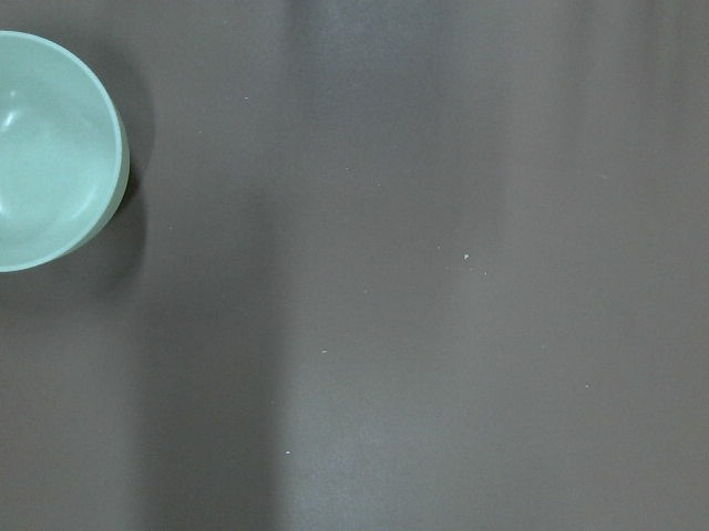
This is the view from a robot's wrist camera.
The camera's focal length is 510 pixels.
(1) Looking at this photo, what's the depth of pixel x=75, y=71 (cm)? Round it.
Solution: 29 cm
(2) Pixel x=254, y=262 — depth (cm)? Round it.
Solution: 34 cm
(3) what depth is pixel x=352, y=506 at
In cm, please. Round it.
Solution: 34 cm
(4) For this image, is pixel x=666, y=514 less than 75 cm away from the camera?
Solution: Yes
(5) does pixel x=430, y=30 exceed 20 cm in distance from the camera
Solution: Yes
